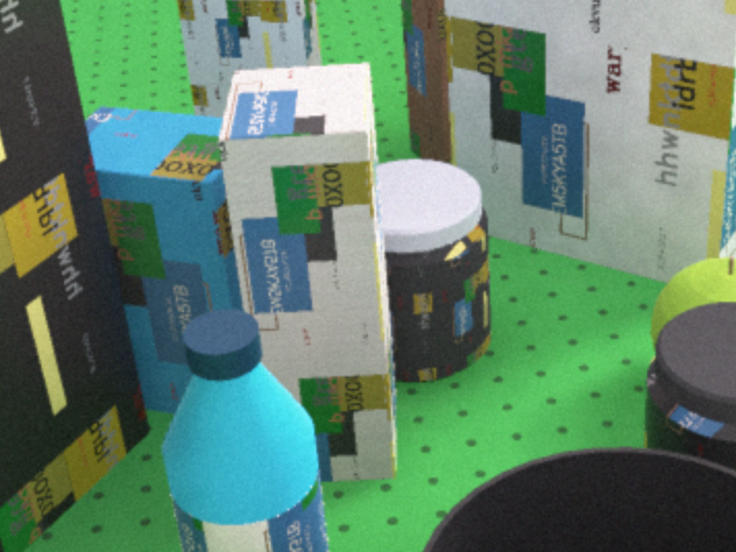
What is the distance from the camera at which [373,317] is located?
2.198 feet

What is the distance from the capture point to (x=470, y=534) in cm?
58.7

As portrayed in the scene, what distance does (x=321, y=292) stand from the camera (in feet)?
2.172

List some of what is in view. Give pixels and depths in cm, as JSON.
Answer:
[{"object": "bottle", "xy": [247, 495], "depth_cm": 54.6}]

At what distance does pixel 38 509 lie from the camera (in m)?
0.707

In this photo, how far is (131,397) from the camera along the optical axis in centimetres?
75.2

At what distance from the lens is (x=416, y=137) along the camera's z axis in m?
1.006
